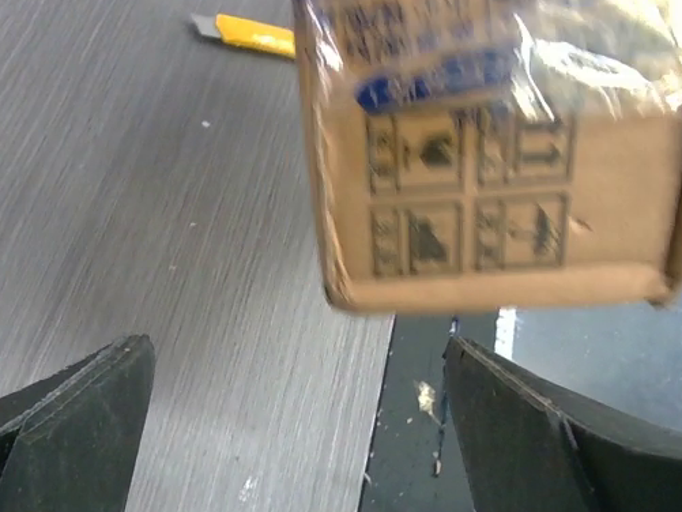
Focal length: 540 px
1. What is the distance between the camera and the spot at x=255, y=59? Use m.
0.434 m
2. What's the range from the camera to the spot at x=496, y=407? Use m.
0.114 m
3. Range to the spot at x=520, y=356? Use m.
0.483 m
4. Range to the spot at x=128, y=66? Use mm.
372 mm
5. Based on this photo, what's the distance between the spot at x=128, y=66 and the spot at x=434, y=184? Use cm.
31.3 cm
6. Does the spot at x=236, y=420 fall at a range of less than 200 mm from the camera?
no
